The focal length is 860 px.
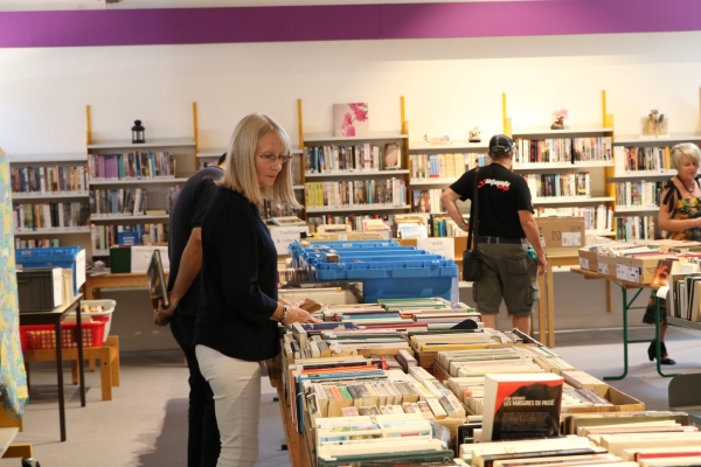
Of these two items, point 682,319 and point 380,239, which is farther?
point 380,239

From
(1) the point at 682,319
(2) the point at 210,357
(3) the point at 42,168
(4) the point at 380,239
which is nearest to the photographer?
(2) the point at 210,357

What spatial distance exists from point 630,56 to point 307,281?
233 inches

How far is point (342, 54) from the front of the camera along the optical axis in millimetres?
8391

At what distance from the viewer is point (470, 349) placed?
2686mm

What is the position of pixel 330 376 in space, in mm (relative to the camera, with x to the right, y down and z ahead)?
(-56, 391, 2355)

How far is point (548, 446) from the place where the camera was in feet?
5.67

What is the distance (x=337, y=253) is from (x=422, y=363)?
1646mm

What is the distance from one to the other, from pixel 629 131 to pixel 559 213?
44.2 inches

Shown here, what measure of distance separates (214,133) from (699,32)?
4.98 m

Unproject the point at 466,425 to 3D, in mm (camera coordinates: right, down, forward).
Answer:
(248, 410, 1838)

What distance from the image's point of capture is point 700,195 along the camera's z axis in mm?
6566

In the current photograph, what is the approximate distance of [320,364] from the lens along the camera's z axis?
2.51 metres

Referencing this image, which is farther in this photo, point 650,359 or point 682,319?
point 650,359

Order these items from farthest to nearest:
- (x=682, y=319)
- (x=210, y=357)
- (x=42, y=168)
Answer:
(x=42, y=168) → (x=682, y=319) → (x=210, y=357)

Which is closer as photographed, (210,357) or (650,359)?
(210,357)

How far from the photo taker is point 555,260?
283 inches

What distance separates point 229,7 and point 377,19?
1441 millimetres

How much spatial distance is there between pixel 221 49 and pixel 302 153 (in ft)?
4.17

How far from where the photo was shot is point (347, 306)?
3.57 m

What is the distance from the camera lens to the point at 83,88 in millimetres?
8195

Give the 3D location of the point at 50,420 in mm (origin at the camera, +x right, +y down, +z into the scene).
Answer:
(-1923, 1203, 5527)

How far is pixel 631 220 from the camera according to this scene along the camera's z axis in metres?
8.55
